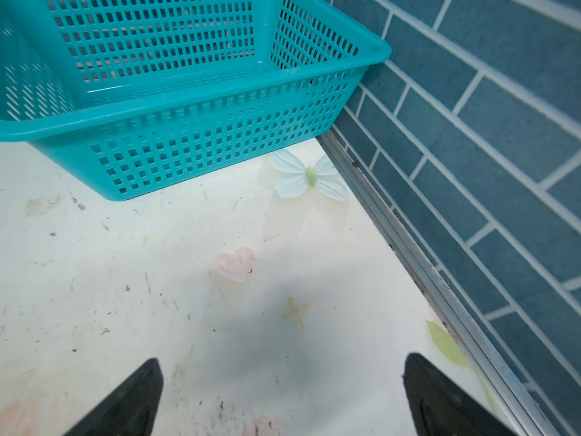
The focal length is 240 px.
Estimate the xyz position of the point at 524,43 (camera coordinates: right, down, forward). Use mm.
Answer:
(170, -118, 192)

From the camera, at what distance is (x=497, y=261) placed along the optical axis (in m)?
0.246

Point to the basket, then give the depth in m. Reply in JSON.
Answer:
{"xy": [189, 113], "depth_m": 0.190}

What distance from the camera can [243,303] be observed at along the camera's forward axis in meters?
0.206

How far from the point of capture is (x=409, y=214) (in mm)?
331

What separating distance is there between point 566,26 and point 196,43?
1.244 ft

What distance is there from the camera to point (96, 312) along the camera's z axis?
182mm

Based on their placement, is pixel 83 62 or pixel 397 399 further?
pixel 83 62

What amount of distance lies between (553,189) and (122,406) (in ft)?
0.941

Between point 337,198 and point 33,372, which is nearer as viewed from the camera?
point 33,372

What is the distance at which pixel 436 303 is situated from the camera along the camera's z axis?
0.259 m

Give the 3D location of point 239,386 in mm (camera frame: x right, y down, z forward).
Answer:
(-37, 113, 172)

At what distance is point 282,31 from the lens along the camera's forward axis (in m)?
0.376

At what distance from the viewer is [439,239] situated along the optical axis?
29.9 cm

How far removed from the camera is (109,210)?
23.3 centimetres

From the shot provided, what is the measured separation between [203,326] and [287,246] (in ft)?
0.333

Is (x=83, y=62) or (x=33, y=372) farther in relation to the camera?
(x=83, y=62)

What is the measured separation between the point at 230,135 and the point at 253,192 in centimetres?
6.3
